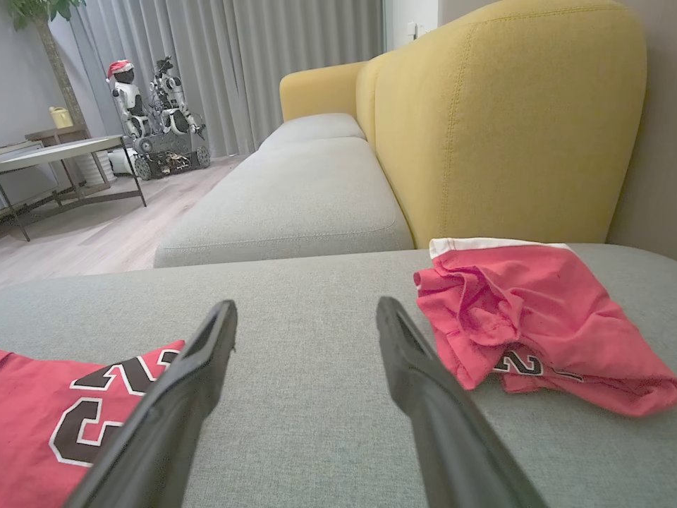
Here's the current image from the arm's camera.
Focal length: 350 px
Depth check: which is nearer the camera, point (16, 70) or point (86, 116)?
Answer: Closer: point (16, 70)
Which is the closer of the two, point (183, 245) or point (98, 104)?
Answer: I'd say point (183, 245).
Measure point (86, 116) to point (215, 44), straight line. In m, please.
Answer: 1.47 meters
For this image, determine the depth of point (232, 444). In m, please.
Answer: About 0.24 meters.
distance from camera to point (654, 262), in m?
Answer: The camera is 0.45 meters from point (654, 262).
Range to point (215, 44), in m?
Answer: 3.42 meters from the camera.
